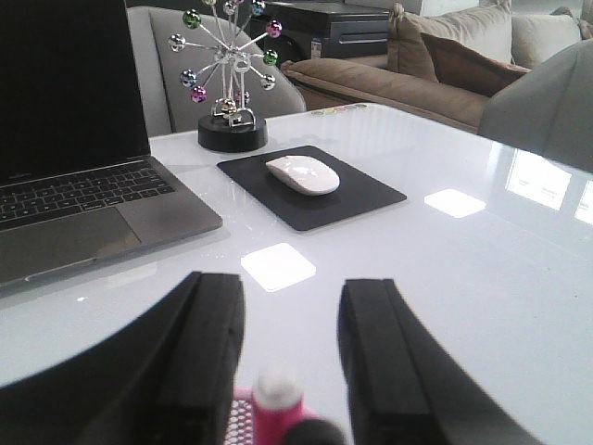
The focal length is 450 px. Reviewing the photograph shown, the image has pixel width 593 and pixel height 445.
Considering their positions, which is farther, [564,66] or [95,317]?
[564,66]

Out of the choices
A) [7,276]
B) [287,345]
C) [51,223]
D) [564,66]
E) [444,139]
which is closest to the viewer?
[287,345]

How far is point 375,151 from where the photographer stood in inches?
27.29

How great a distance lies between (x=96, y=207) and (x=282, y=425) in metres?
0.384

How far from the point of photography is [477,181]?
611 millimetres

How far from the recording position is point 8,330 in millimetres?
331

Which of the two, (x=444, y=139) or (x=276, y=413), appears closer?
(x=276, y=413)

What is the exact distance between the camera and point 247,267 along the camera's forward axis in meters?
0.413

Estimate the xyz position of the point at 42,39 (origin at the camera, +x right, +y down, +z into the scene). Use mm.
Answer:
(-282, -179, 506)

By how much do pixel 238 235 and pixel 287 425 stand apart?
0.309 meters

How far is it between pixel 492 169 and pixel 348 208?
259 mm

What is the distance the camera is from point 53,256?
1.309 ft

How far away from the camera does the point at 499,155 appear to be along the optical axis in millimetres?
706

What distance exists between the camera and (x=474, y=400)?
72 mm

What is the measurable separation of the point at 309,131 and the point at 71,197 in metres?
0.398

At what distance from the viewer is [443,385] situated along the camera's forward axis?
7.6 centimetres

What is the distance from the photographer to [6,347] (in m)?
0.317

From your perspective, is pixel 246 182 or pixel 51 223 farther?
pixel 246 182

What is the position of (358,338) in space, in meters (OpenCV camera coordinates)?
(0.012, 0.027, 0.089)

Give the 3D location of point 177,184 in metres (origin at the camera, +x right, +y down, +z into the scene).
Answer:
(-0.141, -0.020, 0.536)

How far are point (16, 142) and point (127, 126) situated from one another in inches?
4.86

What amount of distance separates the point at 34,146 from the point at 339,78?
1.168m

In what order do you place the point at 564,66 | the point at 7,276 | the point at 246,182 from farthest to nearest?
1. the point at 564,66
2. the point at 246,182
3. the point at 7,276
